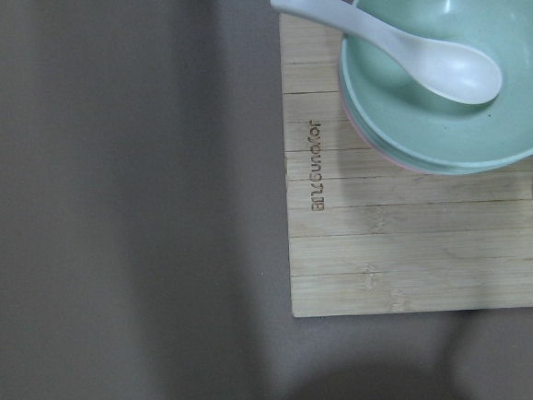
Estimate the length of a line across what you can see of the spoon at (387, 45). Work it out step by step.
Real span ≈ 15.2 cm
Edges: (271, 2), (499, 88)
Span in the image = √((499 - 271)² + (88 - 2)²) = 244 px
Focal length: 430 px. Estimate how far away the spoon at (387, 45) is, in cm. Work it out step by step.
Distance from the camera = focal length · real span / span in the image = 430 · 15.2 / 244 = 26.8 cm
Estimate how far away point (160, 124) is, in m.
0.346
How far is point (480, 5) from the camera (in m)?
0.268
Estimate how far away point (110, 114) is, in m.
0.346
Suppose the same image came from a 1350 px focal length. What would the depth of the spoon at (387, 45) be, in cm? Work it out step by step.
Distance from the camera = focal length · real span / span in the image = 1350 · 15.2 / 244 = 84.1 cm
